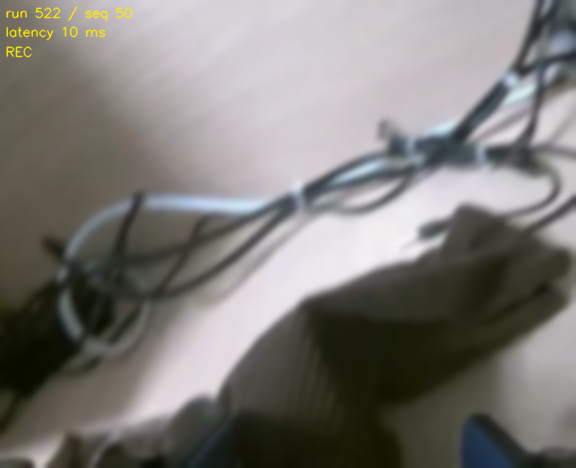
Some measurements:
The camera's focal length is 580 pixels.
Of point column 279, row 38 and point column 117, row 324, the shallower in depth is point column 279, row 38.
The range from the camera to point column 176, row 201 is 16 inches.
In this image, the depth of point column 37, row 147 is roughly 16 inches.
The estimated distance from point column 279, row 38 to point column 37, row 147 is 8 inches.
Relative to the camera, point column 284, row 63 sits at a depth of 15 inches.
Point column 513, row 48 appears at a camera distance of 14 inches.
